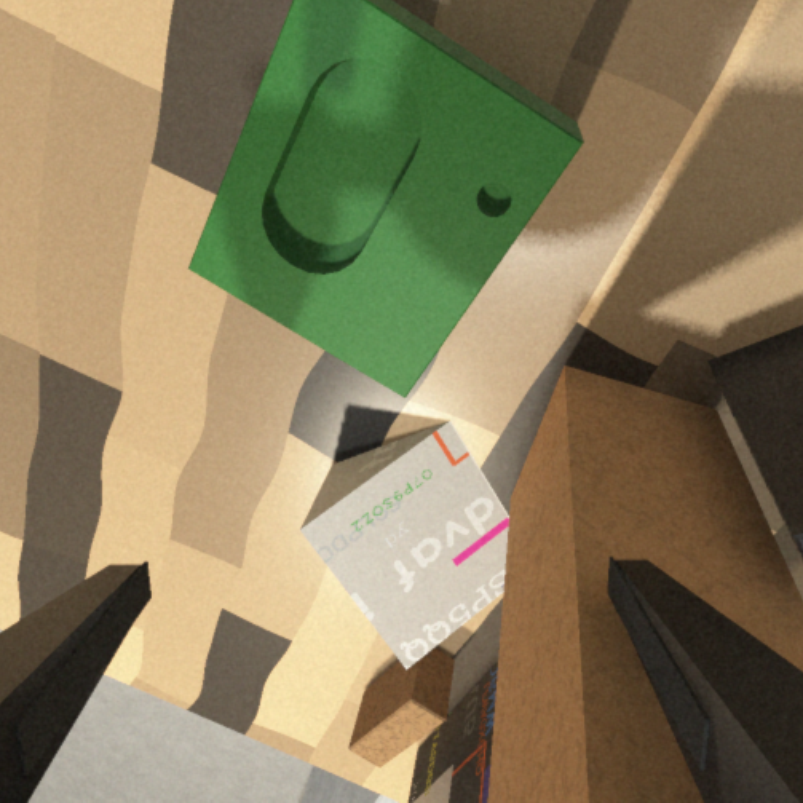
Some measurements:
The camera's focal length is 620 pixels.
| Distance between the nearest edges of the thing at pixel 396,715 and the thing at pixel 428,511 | 2.8 cm |
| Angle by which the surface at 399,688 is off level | 90 degrees |
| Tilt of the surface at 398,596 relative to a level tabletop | 34 degrees |
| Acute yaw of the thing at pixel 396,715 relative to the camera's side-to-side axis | 57 degrees |
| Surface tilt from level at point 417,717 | 1 degree |
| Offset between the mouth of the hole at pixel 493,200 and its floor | 0.4 cm |
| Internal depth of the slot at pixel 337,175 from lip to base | 0.6 cm |
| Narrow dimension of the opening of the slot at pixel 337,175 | 2.8 cm |
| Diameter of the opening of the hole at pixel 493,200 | 0.8 cm |
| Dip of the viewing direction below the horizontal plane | 56 degrees |
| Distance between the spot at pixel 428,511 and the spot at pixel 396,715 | 9.8 cm |
